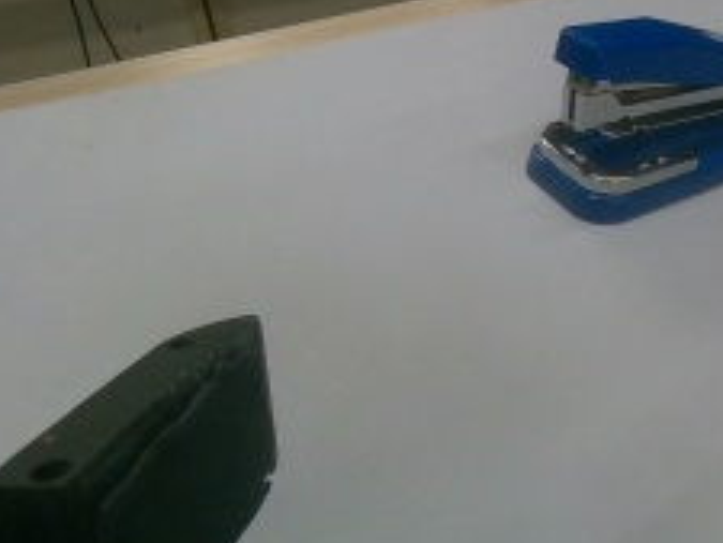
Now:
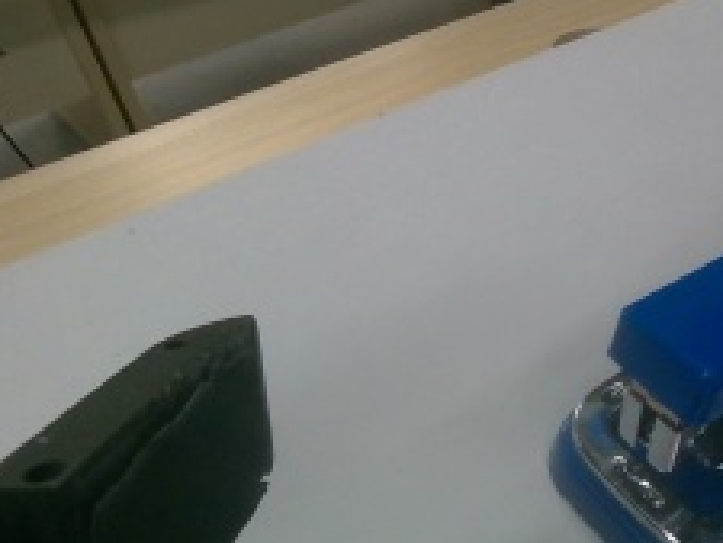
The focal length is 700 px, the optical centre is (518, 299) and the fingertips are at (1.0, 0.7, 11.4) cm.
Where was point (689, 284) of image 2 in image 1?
[602, 23]
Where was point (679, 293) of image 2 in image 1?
[594, 25]
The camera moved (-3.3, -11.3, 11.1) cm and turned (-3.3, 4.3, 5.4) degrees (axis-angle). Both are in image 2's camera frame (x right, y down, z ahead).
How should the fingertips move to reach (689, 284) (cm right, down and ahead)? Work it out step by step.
Same point in image 1: (602, 23)
Lens distortion: small
With the camera's turn undone = (602, 23) rotated by (3.3, -4.3, -5.4) degrees = (522, -28)
Parallax in y = -28 - 284 = -312 px
Pixels from centre = -28 - 299 = -327 px
Depth = (focal length * move down - pixels from centre * move ahead) / parallax = (700 * (-11.3) - (-327) * 11.1) / (-312) = (-7910 - (-3629.7)) / (-312) = -4280.3 / (-312) = 13.7 cm
Right of the camera = (x - centre x) * depth / focal length = (689 - 518) * 13.7 / 700 = 3.3 cm
Down from the camera = (y - centre y) * depth / focal length = (284 - 299) * 13.7 / 700 = -0.3 cm
Offset = (right, down, depth) - fingertips = (3.3, -0.3, 13.7) - (1.0, 0.7, 11.4) = (2.3, -1.0, 2.3) cm
Between the fingers? no
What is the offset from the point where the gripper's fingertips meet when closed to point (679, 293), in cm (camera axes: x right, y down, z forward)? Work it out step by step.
Same point in image 1: (594, 25)
Lens distortion: small
With the camera's turn undone = (594, 25) rotated by (3.3, -4.3, -5.4) degrees = (514, -25)
Parallax in y = -25 - 293 = -318 px
Pixels from centre = -25 - 299 = -324 px
Depth = (focal length * move down - pixels from centre * move ahead) / parallax = (700 * (-11.3) - (-324) * 11.1) / (-318) = (-7910 - (-3596.4)) / (-318) = -4313.6 / (-318) = 13.6 cm
Right of the camera = (x - centre x) * depth / focal length = (679 - 518) * 13.6 / 700 = 3.1 cm
Down from the camera = (y - centre y) * depth / focal length = (293 - 299) * 13.6 / 700 = -0.1 cm
Offset = (right, down, depth) - fingertips = (3.1, -0.1, 13.6) - (1.0, 0.7, 11.4) = (2.1, -0.8, 2.2) cm
Between the fingers? no
